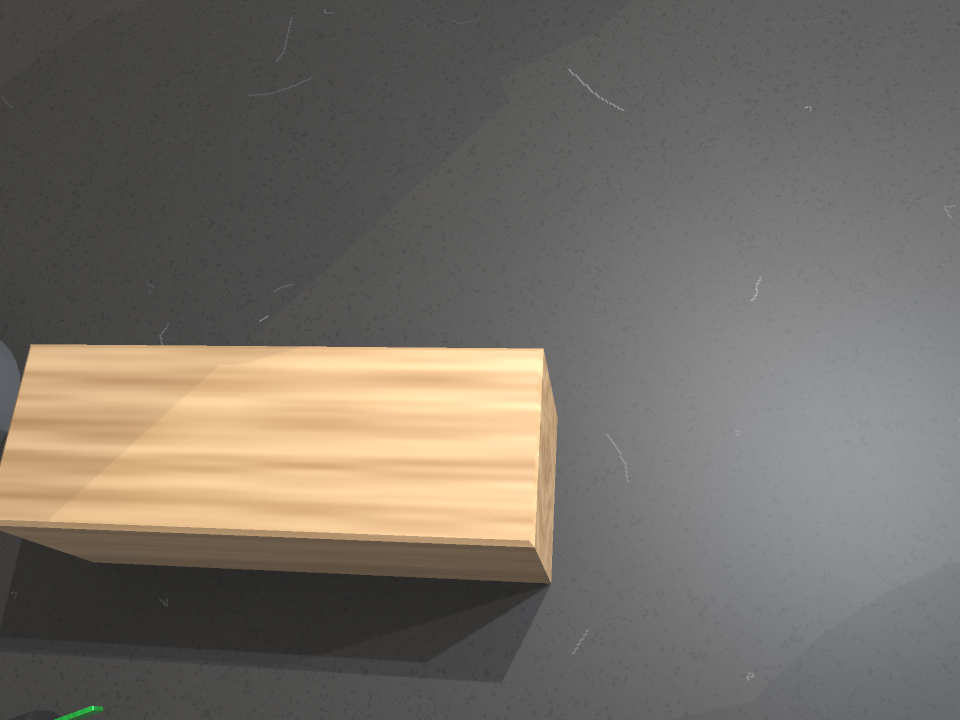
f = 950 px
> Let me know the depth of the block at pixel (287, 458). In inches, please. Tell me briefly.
Close to 10.3 inches.
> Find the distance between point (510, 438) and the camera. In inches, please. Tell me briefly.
Somewhere near 10.0 inches.
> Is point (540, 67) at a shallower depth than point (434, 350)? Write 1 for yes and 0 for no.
0
